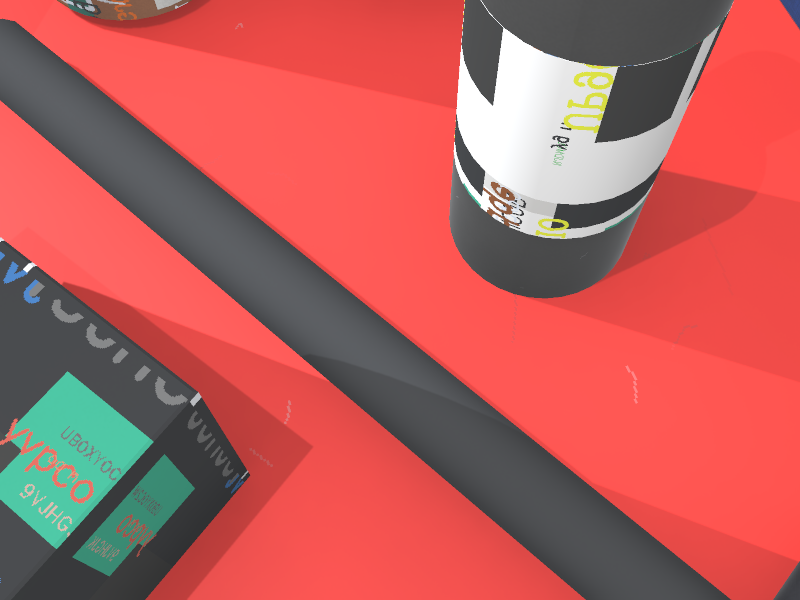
Could you figure out which of pixel (699,46) and pixel (179,557) is farther away?
Pixel (179,557)
Pixel (711,115) vs pixel (551,276), which is nearer the lens?
Pixel (551,276)
Give me the depth of pixel (585,165). Give it in m.
Approx. 0.229 meters
